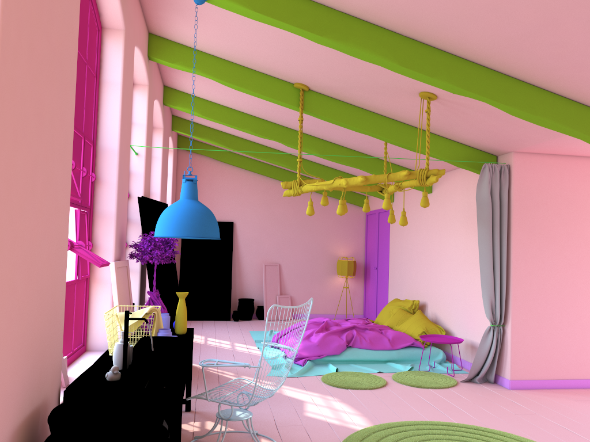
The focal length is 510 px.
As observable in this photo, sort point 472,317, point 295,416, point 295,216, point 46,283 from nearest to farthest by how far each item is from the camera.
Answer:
1. point 46,283
2. point 295,416
3. point 472,317
4. point 295,216

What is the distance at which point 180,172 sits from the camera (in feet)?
38.1

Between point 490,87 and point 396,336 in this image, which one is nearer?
point 490,87

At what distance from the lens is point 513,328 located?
6281 mm

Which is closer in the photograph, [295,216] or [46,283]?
[46,283]

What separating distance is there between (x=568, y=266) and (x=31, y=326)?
20.3ft

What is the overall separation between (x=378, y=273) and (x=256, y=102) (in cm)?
533

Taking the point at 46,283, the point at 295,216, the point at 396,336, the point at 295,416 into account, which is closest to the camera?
the point at 46,283

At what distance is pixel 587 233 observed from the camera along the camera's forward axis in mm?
6495

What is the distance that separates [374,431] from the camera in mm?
4488

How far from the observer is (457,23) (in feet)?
13.0

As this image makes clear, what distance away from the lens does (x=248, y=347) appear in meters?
8.31

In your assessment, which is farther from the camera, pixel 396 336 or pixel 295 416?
pixel 396 336

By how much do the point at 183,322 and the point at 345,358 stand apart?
11.0ft

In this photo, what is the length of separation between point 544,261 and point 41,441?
5851mm

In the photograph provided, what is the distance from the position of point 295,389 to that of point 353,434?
1.61 m

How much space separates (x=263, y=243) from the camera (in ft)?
38.9

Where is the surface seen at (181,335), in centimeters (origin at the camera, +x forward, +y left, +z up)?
(476, 106, -101)

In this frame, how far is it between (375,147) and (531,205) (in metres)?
2.50

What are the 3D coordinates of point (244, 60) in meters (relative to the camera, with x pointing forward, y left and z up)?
(5.99, 0.60, 1.96)

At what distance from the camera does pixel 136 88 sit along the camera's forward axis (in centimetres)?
624

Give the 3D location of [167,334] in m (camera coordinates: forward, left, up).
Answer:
(3.81, 0.95, -0.80)

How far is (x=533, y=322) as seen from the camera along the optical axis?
20.8 feet
